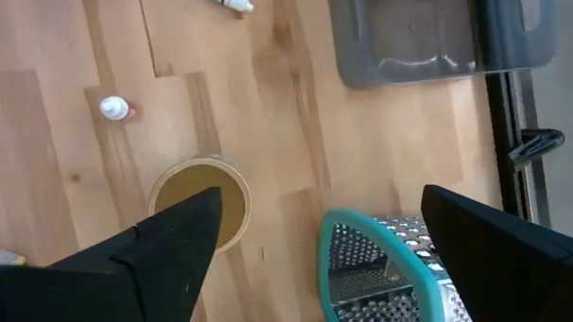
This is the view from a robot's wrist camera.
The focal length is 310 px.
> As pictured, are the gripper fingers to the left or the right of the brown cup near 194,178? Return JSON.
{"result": "right"}
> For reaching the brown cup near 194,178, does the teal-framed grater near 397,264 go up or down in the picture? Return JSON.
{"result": "up"}
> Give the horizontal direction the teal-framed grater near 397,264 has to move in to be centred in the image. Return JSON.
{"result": "left"}
